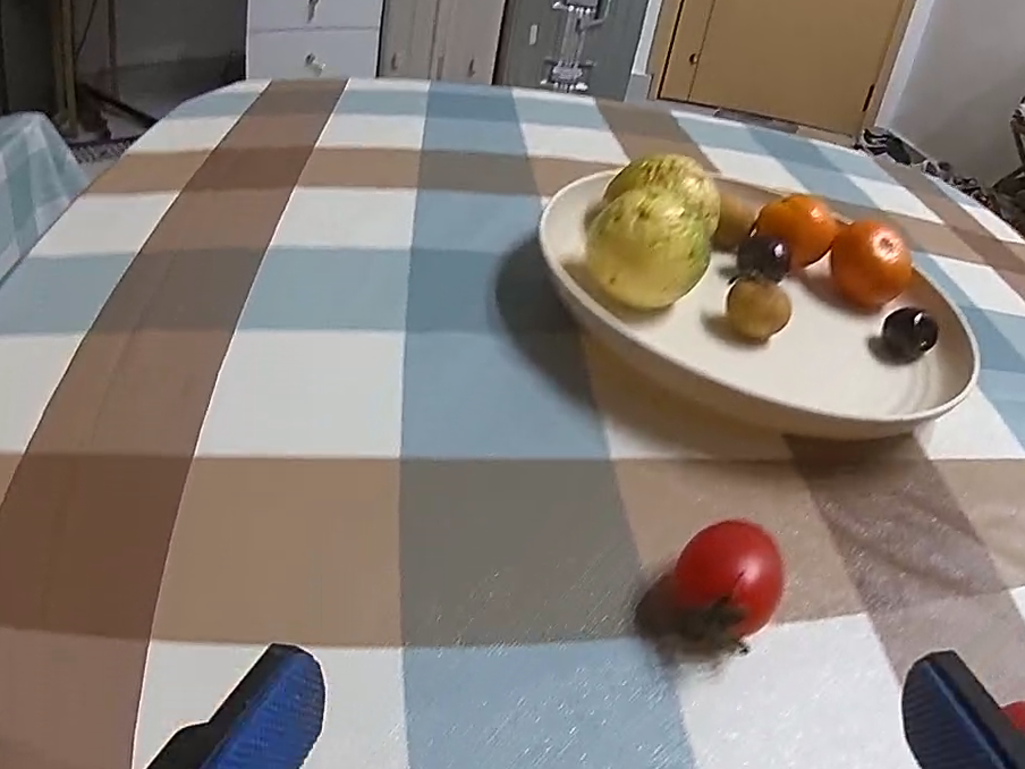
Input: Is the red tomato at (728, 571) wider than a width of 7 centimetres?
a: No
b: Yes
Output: a: No
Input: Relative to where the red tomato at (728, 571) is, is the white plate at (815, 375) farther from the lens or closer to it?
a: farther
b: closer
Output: a: farther
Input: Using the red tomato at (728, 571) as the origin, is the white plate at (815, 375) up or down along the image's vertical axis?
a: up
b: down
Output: a: up
